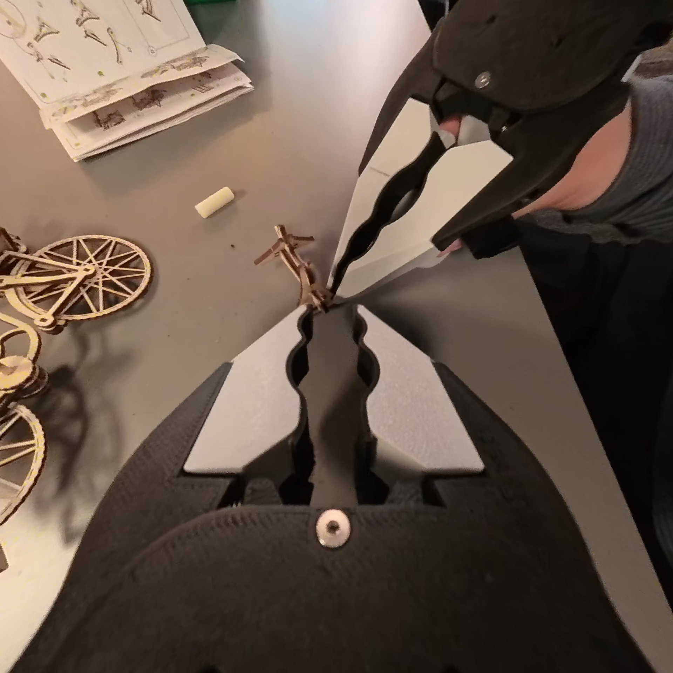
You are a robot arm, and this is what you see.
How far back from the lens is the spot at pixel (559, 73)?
9.7 centimetres
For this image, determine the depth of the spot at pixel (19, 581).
12.2 centimetres
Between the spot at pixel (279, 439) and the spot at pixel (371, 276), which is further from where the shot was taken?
The spot at pixel (371, 276)
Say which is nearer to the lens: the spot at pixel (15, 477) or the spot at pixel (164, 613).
The spot at pixel (164, 613)
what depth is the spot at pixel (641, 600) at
11.7 centimetres
